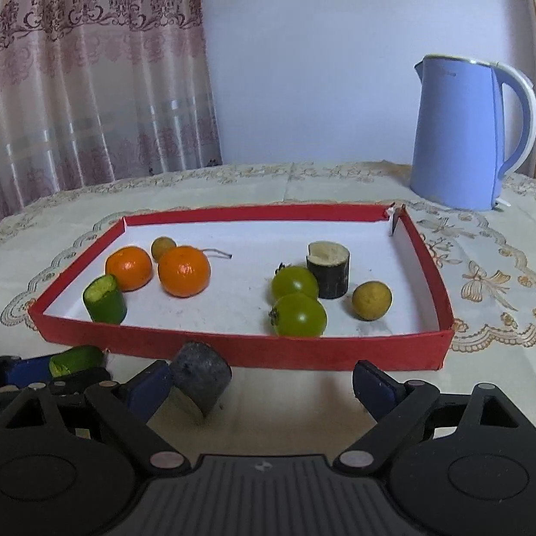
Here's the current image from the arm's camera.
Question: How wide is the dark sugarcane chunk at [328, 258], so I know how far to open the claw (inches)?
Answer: Around 1.2in

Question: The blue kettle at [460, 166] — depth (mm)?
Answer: Around 379mm

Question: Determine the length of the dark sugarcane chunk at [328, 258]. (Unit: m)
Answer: Around 0.047m

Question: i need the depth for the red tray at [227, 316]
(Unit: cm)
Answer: Around 25.0cm

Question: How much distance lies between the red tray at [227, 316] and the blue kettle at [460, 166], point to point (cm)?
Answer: Around 39.3cm

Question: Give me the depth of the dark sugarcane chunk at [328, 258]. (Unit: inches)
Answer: Around 9.6in

